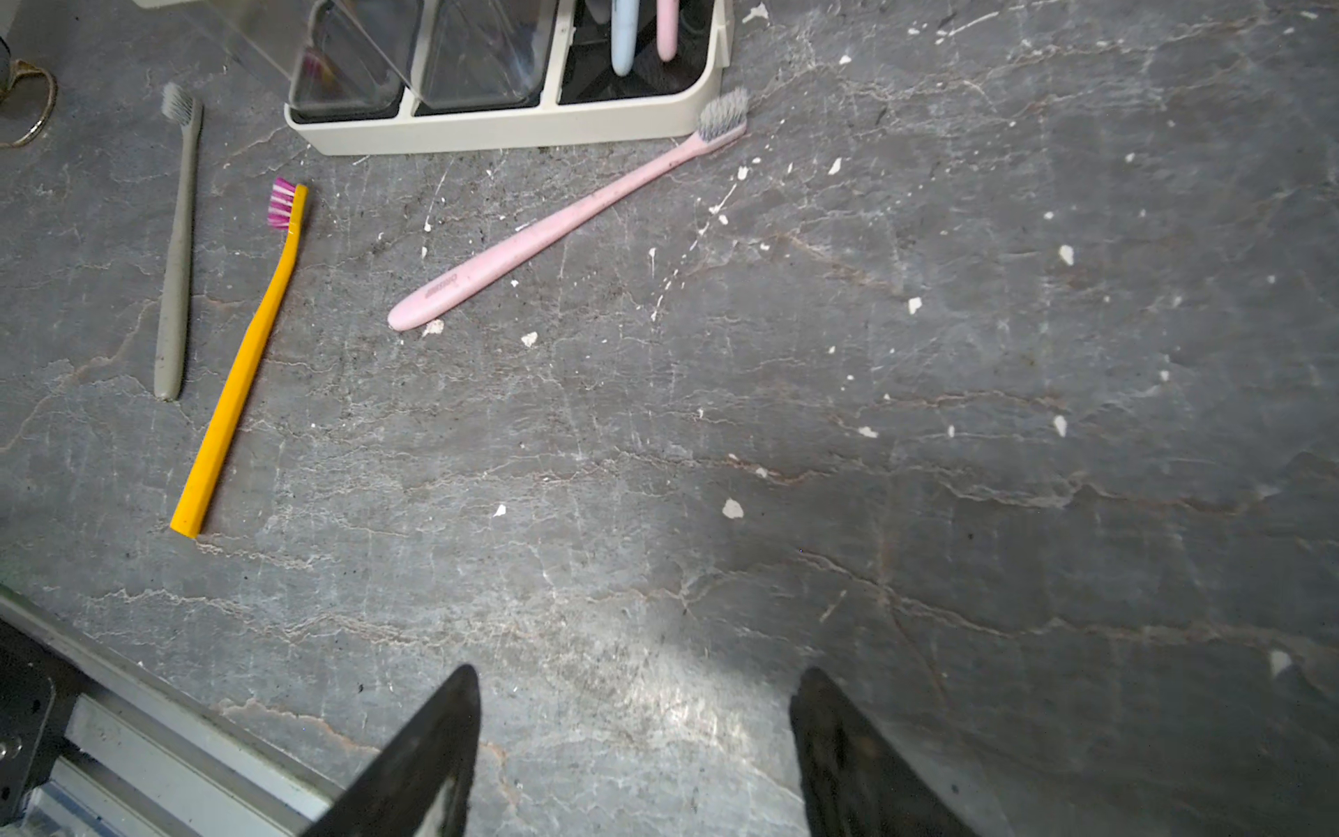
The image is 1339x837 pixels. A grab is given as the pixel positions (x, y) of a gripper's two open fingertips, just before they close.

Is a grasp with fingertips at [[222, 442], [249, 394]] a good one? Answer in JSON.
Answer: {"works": false, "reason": "too_narrow"}

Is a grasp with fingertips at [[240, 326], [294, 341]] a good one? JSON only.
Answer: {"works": true}

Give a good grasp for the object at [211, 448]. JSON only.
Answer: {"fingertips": [[238, 330], [289, 357]]}

